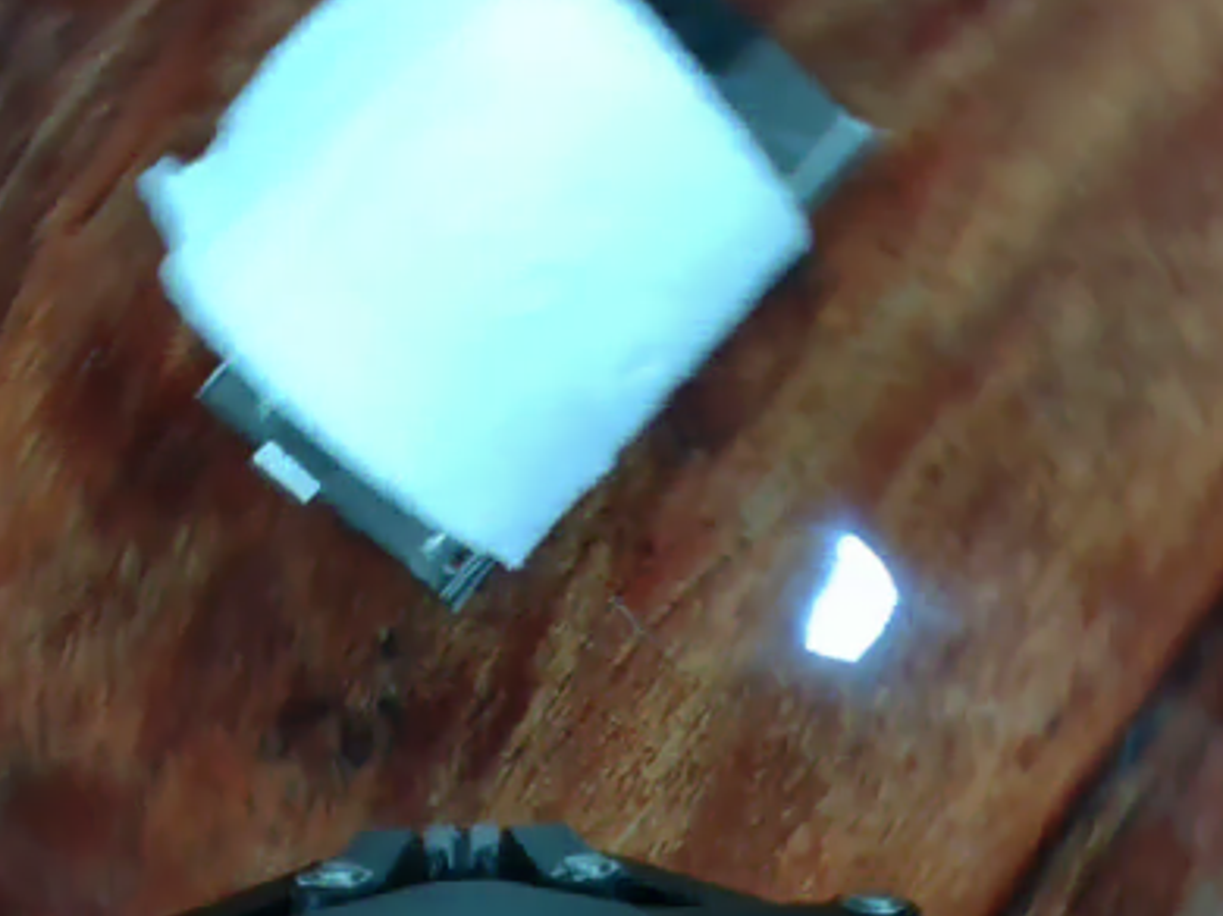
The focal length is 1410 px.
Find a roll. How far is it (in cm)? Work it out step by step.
Location: (478, 218)
Endpoints: (286, 416), (667, 35)
Size in pixels = sqrt((667 - 286)^2 + (416 - 35)^2) = 539 px
Physical size: about 11.4 cm
Depth = focal length * physical size / size in pixels = 1410 * 11.4 / 539 = 29.8 cm
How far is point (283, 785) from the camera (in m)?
0.444
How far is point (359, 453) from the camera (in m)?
0.311
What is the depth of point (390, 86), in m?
0.307
